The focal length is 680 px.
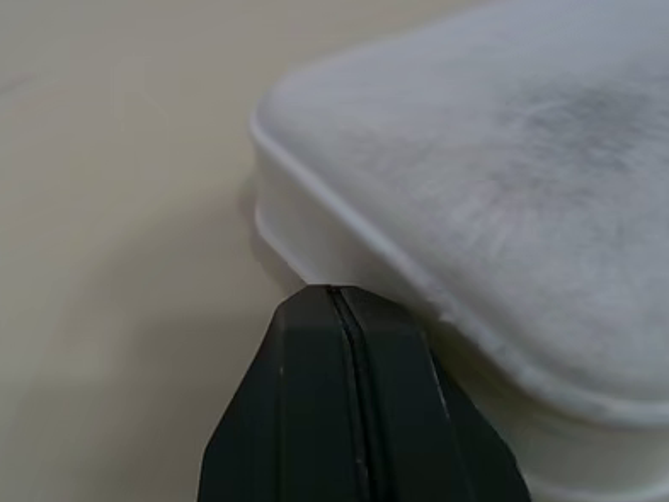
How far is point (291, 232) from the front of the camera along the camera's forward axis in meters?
0.111

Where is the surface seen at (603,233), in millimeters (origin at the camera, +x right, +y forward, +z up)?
(33, 85, 2)

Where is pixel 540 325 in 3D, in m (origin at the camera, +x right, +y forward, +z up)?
(0.022, 0.074, -0.008)

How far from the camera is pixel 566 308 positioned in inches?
2.98

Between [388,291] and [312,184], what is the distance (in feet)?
0.067

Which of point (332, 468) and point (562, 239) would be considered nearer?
point (332, 468)

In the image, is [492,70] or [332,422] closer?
[332,422]

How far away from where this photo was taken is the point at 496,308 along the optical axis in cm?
7.7

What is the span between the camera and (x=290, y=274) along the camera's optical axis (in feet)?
0.406

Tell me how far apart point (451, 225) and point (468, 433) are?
29 mm

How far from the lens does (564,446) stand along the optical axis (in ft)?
0.258

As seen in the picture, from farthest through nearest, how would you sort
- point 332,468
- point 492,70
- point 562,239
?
point 492,70
point 562,239
point 332,468

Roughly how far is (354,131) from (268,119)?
0.59 inches

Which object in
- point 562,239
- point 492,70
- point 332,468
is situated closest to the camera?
point 332,468

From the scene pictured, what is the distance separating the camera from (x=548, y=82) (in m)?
0.114

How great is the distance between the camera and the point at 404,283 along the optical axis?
0.278 feet

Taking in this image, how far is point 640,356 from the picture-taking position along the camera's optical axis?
7.2 centimetres

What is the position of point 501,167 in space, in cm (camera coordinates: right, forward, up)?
(2.3, 9.4, 1.1)

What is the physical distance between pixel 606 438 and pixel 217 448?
43 mm

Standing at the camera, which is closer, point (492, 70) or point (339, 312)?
point (339, 312)

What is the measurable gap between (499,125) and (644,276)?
3.4 cm

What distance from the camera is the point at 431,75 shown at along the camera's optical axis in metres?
0.116
